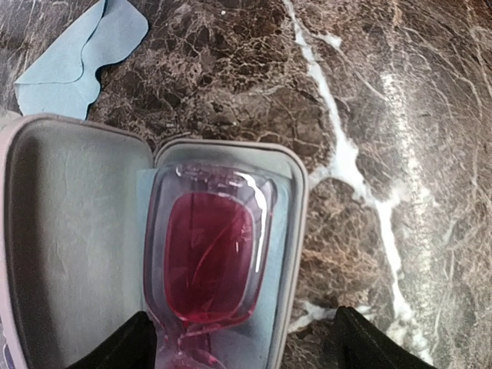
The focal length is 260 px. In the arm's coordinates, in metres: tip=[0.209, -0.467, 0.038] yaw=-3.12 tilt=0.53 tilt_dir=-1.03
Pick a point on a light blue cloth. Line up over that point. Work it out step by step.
Light blue cloth: pixel (60, 84)
Spot straight below the gripper: (257, 306)
Error right in the image ~ -0.149 m
Error up in the image ~ 0.136 m
Image right, in the arm's axes = (cos(yaw), sin(yaw)) = (cos(-3.12), sin(-3.12)) = (-1.000, -0.022)
Image up, in the arm's axes = (-sin(yaw), cos(yaw)) = (0.022, -1.000)
Move = error right * image right + error up * image up = -0.149 * (-1.000, -0.022) + 0.136 * (0.022, -1.000) = (0.152, -0.133) m
New position = tip + move = (0.209, -0.467) + (0.152, -0.133) = (0.361, -0.600) m
Distance to move = sqrt(0.152**2 + (-0.133)**2) = 0.202 m
Lined up already (within 0.02 m)? 0.202 >= 0.02, so no
